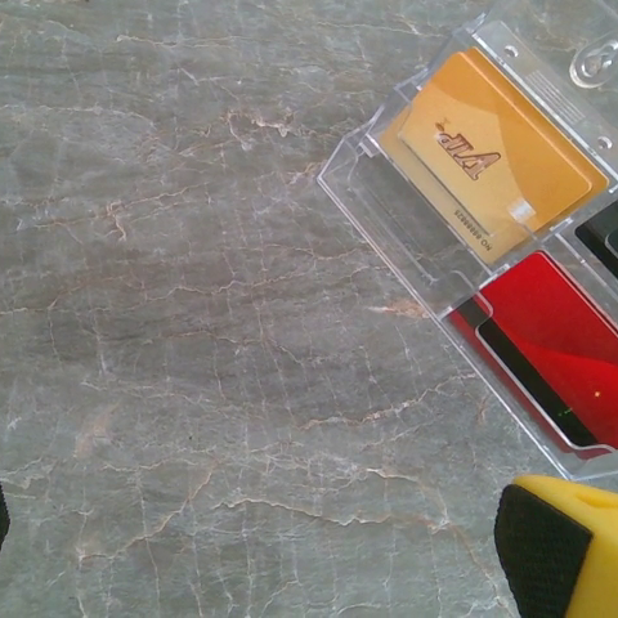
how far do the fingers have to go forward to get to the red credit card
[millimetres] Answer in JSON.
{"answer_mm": 121}
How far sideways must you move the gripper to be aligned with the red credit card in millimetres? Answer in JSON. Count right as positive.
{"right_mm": 147}
